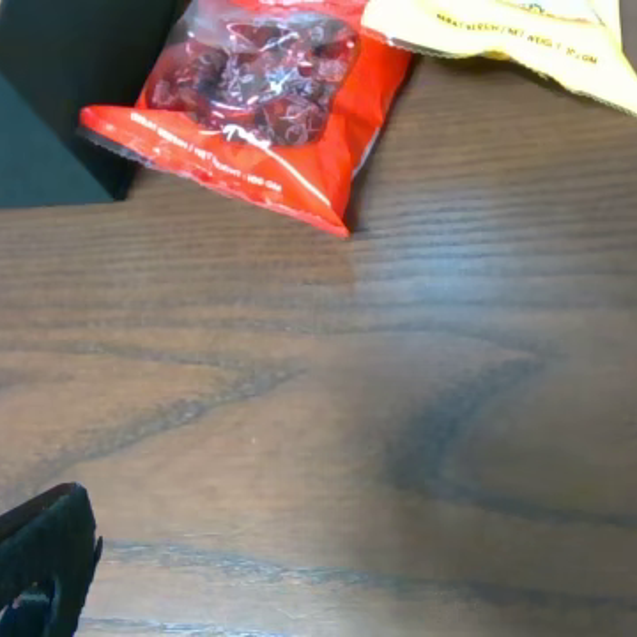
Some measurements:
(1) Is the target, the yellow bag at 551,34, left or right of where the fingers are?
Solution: It's right for the yellow bag at 551,34.
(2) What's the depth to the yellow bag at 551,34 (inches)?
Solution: I'd say 8.2 inches.
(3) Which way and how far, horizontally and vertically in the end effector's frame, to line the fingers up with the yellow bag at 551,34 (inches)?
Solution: Go 2.7 inches to the right and 3.1 inches up.
